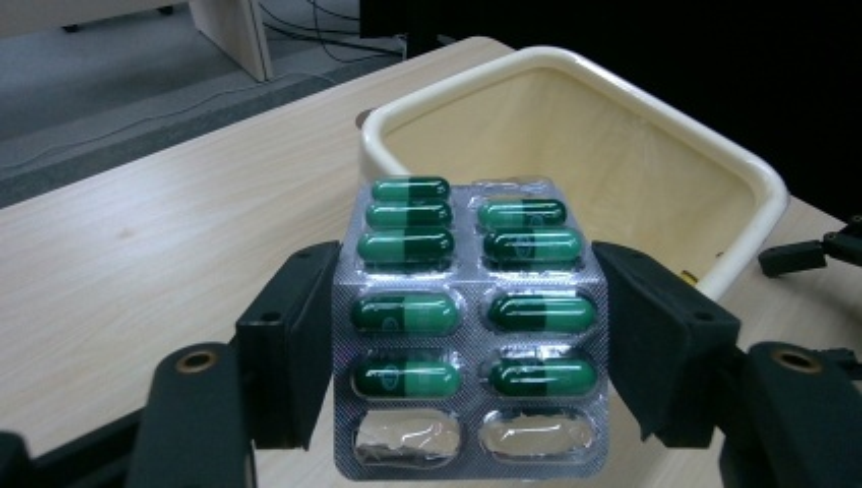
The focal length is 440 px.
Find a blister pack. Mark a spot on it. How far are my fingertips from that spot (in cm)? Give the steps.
Where the fingertips would meet: at (468, 273), depth ≈ 11.4 cm
Blister pack: at (470, 287), depth ≈ 8.4 cm
Forward = object depth − fingertip depth = 8.4 − 11.4 = -3.0 cm
Right of the fingertips ≈ -0.2 cm
Down from the fingertips ≈ 0.1 cm
Total distance = √(forward² + right² + down²) = √((-3.0)² + (-0.2)² + 0.1²) = 3.0 cm
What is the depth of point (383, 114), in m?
0.204
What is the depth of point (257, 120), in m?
0.451
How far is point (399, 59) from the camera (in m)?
1.813
